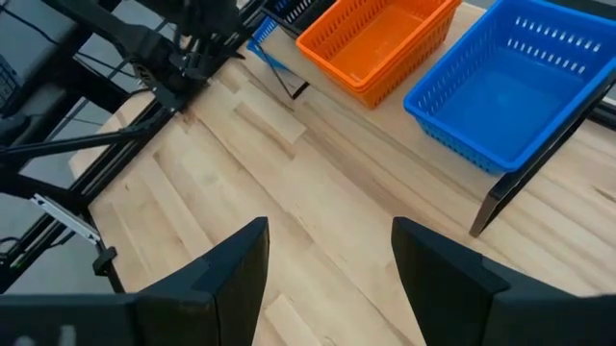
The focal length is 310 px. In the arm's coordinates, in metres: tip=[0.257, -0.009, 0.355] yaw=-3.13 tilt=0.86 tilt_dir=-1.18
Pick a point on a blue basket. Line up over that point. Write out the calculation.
Blue basket: pixel (523, 68)
Where the gripper would land: (420, 292)
Error right in the picture: about 0.143 m
Error up in the picture: about 0.209 m
Picture right, in the arm's axes = (cos(yaw), sin(yaw)) = (cos(-3.13), sin(-3.13)) = (-1.000, -0.012)
Picture up, in the arm's axes = (-sin(yaw), cos(yaw)) = (0.012, -1.000)
Move = error right * picture right + error up * picture up = 0.143 * (-1.000, -0.012) + 0.209 * (0.012, -1.000) = (-0.140, -0.211) m
New position = tip + move = (0.257, -0.009) + (-0.140, -0.211) = (0.117, -0.220) m
Distance to move = sqrt((-0.140)^2 + (-0.211)^2) = 0.253 m
Lined up before moving (within 0.02 m)? 0.253 >= 0.02, so no
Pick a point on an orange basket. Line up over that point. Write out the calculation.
Orange basket: pixel (372, 37)
Where the gripper would land: (420, 292)
Error right in the picture: about -0.005 m
Error up in the picture: about 0.299 m
Picture right, in the arm's axes = (cos(yaw), sin(yaw)) = (cos(-3.13), sin(-3.13)) = (-1.000, -0.012)
Picture up, in the arm's axes = (-sin(yaw), cos(yaw)) = (0.012, -1.000)
Move = error right * picture right + error up * picture up = -0.005 * (-1.000, -0.012) + 0.299 * (0.012, -1.000) = (0.009, -0.299) m
New position = tip + move = (0.257, -0.009) + (0.009, -0.299) = (0.266, -0.308) m
Distance to move = sqrt(0.009^2 + (-0.299)^2) = 0.299 m
Lined up before moving (within 0.02 m)? 0.299 >= 0.02, so no
